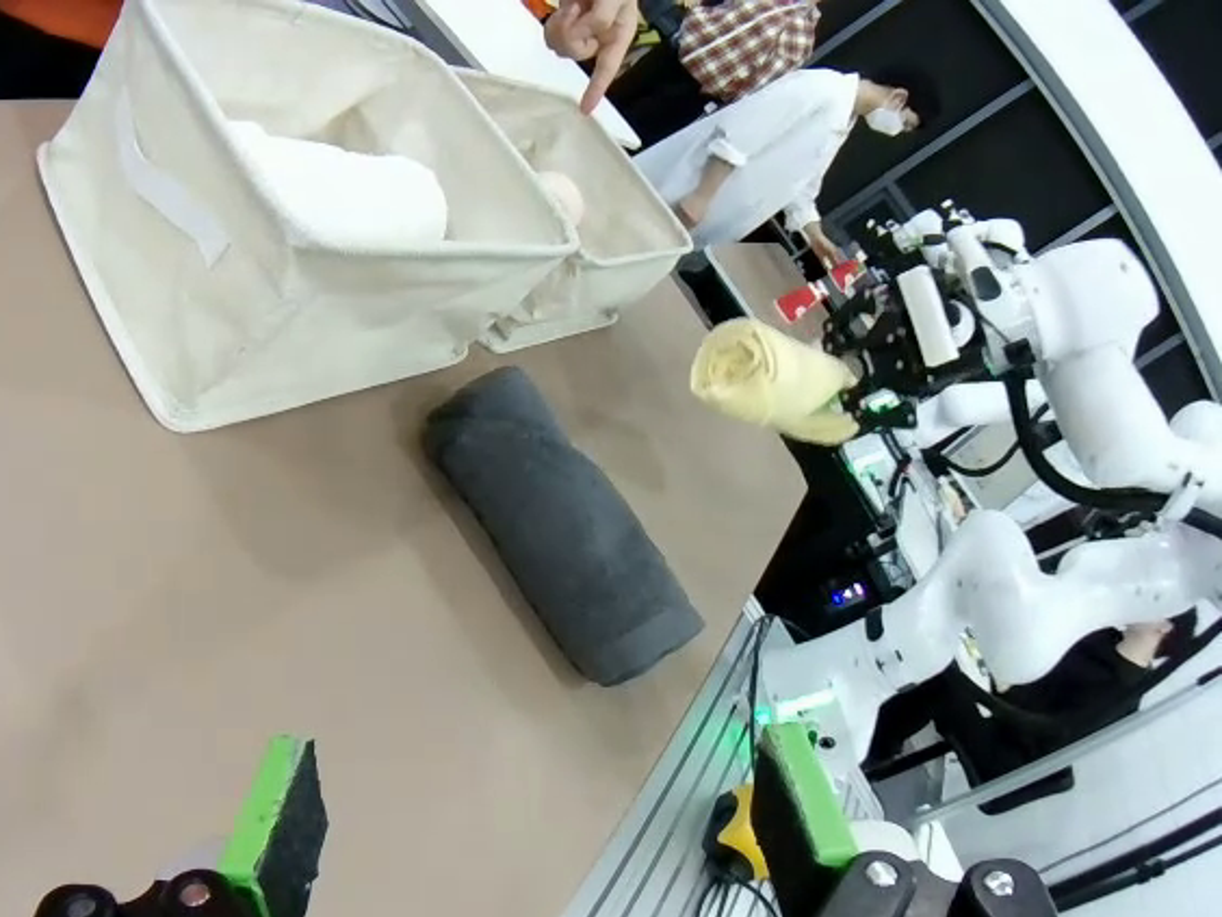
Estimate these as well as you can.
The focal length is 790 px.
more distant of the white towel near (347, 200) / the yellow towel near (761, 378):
yellow towel
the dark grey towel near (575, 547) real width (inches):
3
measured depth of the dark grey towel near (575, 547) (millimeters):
467
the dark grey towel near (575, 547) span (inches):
8
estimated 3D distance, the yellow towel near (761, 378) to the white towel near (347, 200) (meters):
0.34
